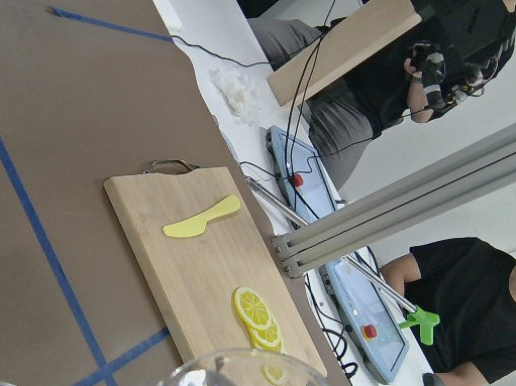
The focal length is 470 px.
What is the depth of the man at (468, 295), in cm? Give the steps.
Physical size ≈ 47.1 cm
Opposite edges: (440, 241), (509, 372)
Apparent size = √((509 - 440)² + (372 - 241)²) = 148 px
Depth = focal length × physical size / apparent size = 470 × 47.1 / 148 = 149.6 cm
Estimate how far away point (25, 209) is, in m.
0.416
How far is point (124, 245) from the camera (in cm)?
48.8
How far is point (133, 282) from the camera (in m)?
0.475
